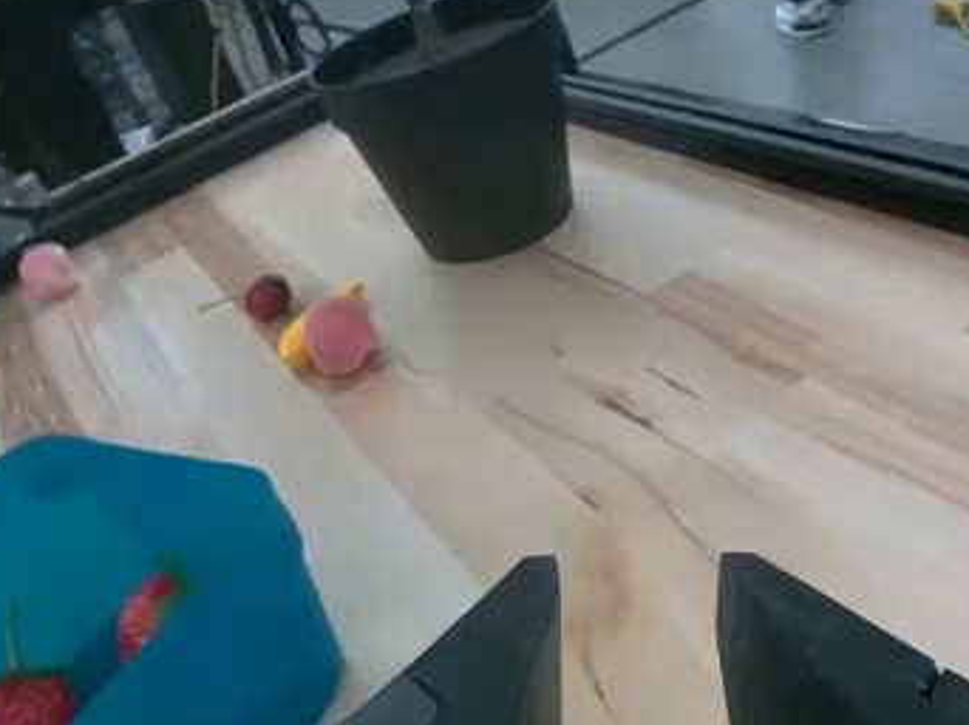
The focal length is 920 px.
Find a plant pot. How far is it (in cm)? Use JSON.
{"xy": [451, 123], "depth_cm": 40.0}
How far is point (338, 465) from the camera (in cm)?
35.7
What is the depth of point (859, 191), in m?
0.392
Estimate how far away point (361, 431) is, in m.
0.371
